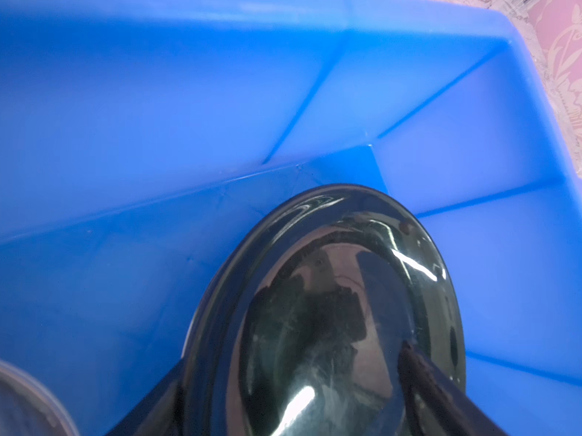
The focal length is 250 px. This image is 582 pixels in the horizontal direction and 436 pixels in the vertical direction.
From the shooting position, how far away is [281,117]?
0.306ft

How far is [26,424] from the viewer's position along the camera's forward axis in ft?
0.256

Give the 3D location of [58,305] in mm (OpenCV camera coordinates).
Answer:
(-89, 32, 101)

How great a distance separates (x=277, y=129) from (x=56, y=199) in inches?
3.14

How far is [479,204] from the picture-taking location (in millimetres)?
133

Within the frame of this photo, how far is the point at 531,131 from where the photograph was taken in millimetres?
106

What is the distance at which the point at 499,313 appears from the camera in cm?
14.0

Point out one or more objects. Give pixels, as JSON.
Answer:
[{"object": "black plate", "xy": [336, 302]}]

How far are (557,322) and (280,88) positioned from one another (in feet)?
0.548

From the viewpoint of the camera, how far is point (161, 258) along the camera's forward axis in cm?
11.8

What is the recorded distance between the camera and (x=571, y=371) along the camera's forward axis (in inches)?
4.65

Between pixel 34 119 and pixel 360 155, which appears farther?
pixel 360 155

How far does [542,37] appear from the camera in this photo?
417 mm

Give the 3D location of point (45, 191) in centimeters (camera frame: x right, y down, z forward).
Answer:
(-7.6, -0.8, 8.1)

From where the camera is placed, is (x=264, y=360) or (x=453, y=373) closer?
(x=264, y=360)

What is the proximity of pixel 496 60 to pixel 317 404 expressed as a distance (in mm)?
160

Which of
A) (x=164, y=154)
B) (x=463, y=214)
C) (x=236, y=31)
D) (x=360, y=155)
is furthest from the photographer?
(x=360, y=155)

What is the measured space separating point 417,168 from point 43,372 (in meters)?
0.202
